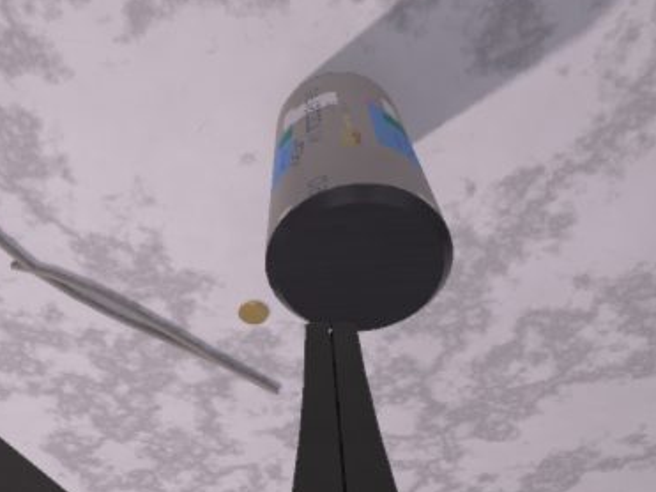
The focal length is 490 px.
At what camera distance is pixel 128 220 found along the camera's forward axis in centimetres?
29.8

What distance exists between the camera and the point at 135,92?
25.1 centimetres

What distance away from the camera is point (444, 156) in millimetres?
284

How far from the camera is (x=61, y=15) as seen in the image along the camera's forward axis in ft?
0.741

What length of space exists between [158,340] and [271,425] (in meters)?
0.134

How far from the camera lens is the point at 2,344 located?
35.8 cm

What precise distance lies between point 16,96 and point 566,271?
0.349 m

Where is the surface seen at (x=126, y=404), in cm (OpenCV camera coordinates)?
(-17.0, 13.3, 40.7)

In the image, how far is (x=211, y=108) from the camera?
259mm

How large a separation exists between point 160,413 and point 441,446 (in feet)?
0.825

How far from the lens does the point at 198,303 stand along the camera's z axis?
34.2 cm

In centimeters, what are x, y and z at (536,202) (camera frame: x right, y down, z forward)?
(12.4, -2.6, 30.6)

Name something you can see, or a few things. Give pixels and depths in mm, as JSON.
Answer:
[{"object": "coin", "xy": [253, 312], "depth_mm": 347}, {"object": "can", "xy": [350, 209], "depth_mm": 157}]

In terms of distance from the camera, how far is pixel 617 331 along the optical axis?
14.85 inches
